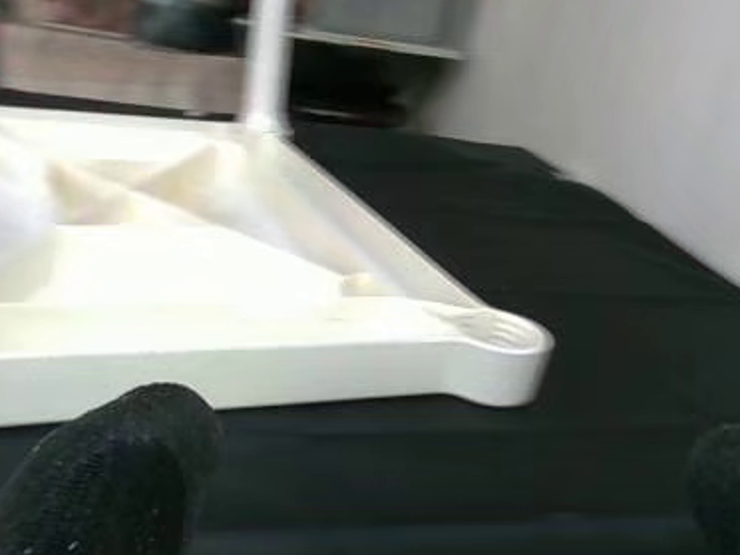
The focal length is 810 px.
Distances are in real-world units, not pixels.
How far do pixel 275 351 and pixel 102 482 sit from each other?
13.32 inches

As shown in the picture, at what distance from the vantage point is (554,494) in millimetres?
390

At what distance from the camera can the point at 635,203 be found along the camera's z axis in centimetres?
96.1

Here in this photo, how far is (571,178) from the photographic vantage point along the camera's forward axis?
108.8 cm

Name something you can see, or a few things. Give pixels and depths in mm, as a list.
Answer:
- bare corner socket [494,335]: 487 mm

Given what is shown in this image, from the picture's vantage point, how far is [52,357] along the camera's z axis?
0.36 m

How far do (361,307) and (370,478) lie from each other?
13.6 centimetres

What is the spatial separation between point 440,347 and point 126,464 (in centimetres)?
38.1

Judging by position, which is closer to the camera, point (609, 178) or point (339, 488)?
point (339, 488)

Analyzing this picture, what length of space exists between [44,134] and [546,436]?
553 millimetres

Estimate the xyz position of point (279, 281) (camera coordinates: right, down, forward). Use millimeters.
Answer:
(-56, 3, 531)

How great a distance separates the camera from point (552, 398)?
0.48 meters

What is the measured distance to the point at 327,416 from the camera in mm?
423

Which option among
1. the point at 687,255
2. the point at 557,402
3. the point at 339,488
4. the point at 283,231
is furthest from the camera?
the point at 687,255

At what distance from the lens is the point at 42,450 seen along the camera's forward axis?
0.08m

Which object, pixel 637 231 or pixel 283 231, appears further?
pixel 637 231

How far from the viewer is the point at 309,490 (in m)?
0.36

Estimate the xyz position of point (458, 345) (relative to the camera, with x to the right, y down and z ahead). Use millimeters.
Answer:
(50, 38, 458)
